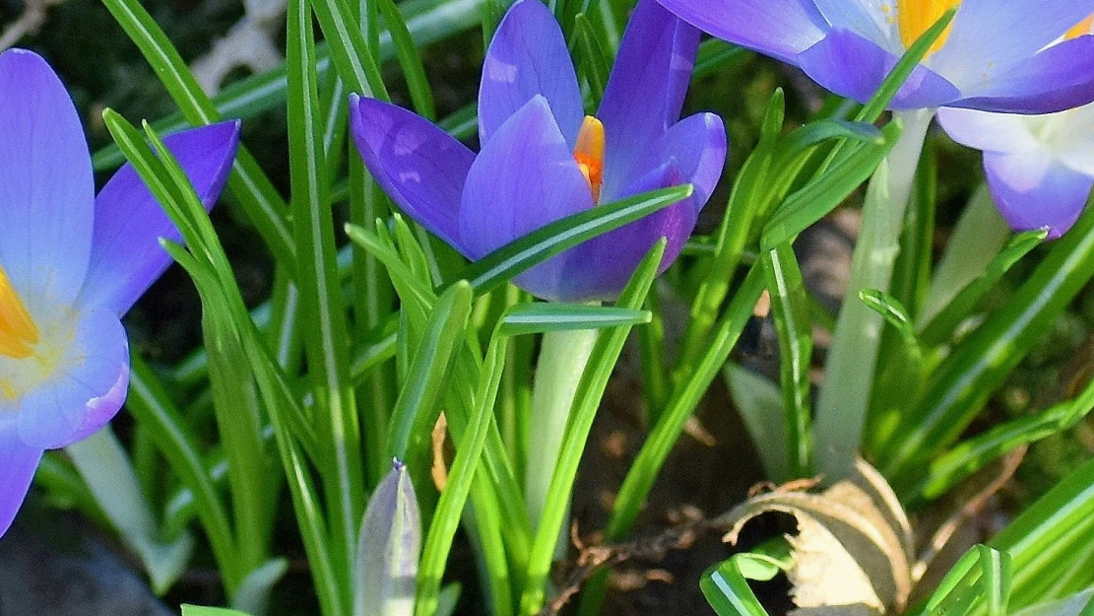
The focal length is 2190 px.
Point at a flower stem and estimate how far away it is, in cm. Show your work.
Location: (853, 311)
Edges: (823, 474), (910, 111)
Apparent size = √((910 - 823)² + (474 - 111)²) = 373 px
True size ≈ 3.4 cm
Depth = focal length · true size / apparent size = 2190 · 3.4 / 373 = 20.0 cm
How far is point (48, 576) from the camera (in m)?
0.221
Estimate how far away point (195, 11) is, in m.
0.257
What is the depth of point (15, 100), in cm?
18.3
